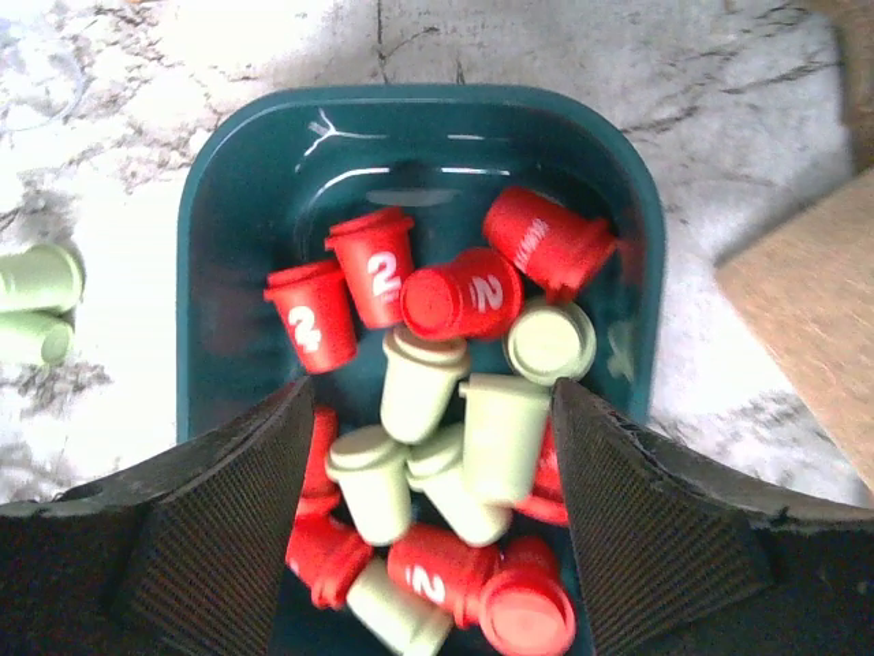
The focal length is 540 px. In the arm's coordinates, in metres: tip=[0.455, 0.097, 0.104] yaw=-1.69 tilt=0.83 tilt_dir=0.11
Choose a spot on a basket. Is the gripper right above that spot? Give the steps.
Basket: pixel (206, 272)
Going straight down, the gripper lands at: (465, 366)
Error right in the image ≈ -0.093 m
Error up in the image ≈ 0.036 m
Image right, in the arm's axes = (cos(yaw), sin(yaw)) = (cos(-1.69), sin(-1.69)) = (-0.119, -0.993)
Image up, in the arm's axes = (-sin(yaw), cos(yaw)) = (0.993, -0.119)
Move = error right * image right + error up * image up = -0.093 * (-0.119, -0.993) + 0.036 * (0.993, -0.119) = (0.047, 0.088) m
Target = tip + move = (0.455, 0.097) + (0.047, 0.088) = (0.502, 0.185) m
Length of the move = sqrt(0.047^2 + 0.088^2) = 0.100 m
Lined up (within 0.02 m)? 0.100 >= 0.02, so no
